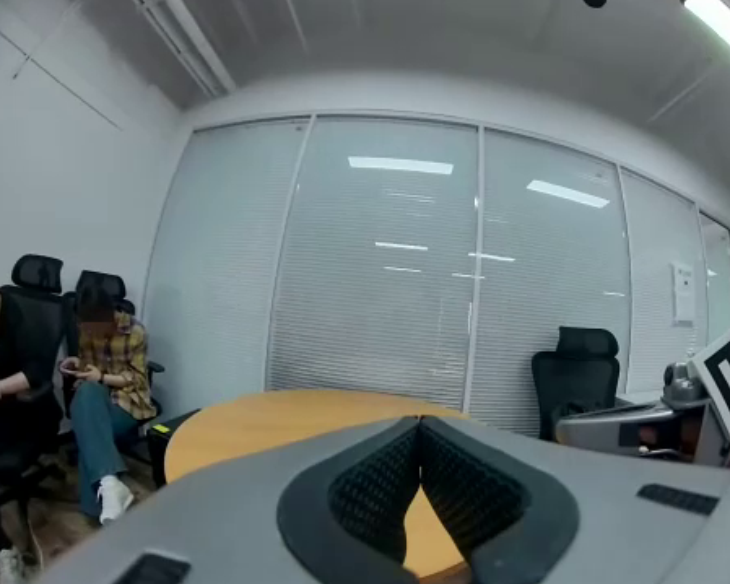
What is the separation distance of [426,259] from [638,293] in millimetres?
1399

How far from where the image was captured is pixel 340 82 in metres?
1.492

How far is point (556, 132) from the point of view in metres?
1.185

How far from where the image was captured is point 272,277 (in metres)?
1.347

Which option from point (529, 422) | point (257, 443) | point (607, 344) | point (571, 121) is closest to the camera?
point (257, 443)

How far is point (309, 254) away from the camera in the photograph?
4.369 feet

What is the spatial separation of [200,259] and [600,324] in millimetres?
2435

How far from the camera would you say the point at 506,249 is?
3.745 ft

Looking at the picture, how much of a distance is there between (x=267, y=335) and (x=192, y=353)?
1.874 feet

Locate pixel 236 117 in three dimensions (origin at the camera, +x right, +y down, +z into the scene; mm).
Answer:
(-998, -1262, 1565)

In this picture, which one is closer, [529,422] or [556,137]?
[529,422]

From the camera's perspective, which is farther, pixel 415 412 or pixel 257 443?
pixel 415 412

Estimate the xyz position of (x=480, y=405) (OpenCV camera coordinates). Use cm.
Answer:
(56.0, 58.0, 106.4)

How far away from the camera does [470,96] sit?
4.332 ft

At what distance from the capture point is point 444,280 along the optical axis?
3.892ft

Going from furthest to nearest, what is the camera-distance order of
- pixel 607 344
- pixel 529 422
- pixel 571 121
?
pixel 571 121, pixel 529 422, pixel 607 344

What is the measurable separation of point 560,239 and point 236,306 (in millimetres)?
1882

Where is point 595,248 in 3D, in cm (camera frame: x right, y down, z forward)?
(134.3, -27.9, 104.2)

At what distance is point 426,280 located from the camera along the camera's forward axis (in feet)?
3.947

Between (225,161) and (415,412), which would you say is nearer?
(415,412)

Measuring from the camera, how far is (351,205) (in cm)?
132.8

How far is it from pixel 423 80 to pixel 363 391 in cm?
204.3

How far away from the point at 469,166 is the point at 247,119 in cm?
156.7
